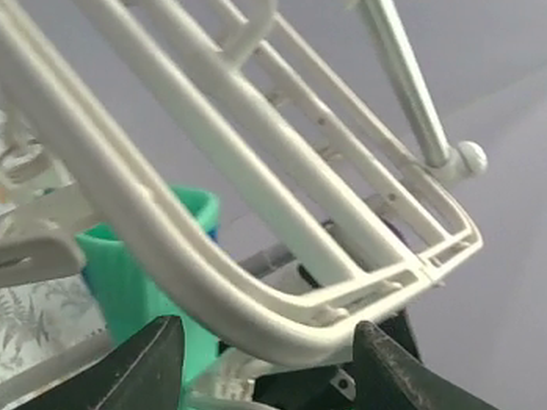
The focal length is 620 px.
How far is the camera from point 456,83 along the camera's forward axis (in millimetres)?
1170

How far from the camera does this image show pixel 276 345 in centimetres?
17.6

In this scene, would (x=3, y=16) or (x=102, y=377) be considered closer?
(x=102, y=377)

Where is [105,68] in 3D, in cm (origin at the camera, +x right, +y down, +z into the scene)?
(-27.1, -22.0, 101.1)

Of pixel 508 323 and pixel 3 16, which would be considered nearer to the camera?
pixel 3 16

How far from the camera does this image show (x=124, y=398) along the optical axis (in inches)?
3.67

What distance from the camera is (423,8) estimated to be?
1.04 metres

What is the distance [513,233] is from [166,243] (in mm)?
957

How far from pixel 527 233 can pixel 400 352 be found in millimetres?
967

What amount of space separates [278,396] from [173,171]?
91.9 cm

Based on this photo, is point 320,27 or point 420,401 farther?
point 320,27

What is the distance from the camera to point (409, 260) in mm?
312

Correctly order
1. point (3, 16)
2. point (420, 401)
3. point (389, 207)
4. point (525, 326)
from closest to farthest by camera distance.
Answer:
1. point (420, 401)
2. point (3, 16)
3. point (389, 207)
4. point (525, 326)

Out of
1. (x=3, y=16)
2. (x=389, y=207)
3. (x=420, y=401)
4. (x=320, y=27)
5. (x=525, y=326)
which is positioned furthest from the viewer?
(x=320, y=27)

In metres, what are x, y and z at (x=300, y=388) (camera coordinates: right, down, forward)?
(0.015, 0.100, 0.327)

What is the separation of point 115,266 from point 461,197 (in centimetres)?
98.3

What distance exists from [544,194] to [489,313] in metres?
0.23

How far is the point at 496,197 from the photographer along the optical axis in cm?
106.8

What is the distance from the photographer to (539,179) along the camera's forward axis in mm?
1048

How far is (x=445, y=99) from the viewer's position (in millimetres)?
1192

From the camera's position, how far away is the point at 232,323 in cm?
16.6

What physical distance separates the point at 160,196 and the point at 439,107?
1.11 meters

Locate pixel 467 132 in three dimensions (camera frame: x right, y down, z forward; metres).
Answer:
(0.364, -0.135, 1.169)
